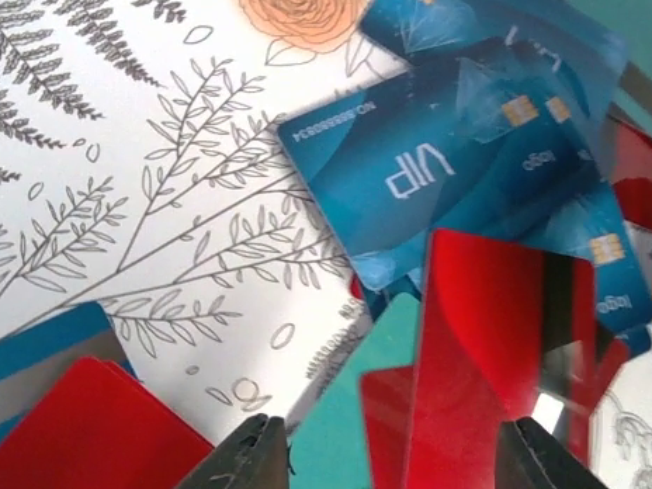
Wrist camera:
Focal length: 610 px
Which one is closer to the lens, the spot at pixel (554, 92) or the spot at pixel (211, 300), in this image?
the spot at pixel (211, 300)

If I'm looking through this camera, how far away is the spot at pixel (173, 203)? Use millimeters. A rough figure will do.
165 mm

How far would I have to move to get from the spot at pixel (173, 203) to the spot at pixel (531, 451) in a straight line? Use millimeters. A rough figure will do.
116 mm

